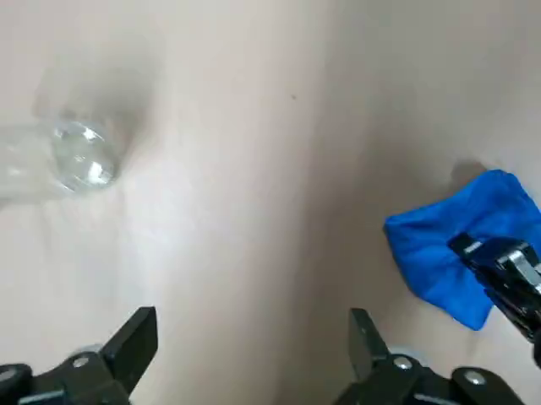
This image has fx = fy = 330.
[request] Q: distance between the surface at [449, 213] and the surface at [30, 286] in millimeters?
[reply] around 489 mm
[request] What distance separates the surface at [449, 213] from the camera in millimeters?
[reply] around 352 mm
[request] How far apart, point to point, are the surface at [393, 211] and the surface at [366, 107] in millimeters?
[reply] around 115 mm
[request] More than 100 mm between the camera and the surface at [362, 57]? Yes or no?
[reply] yes
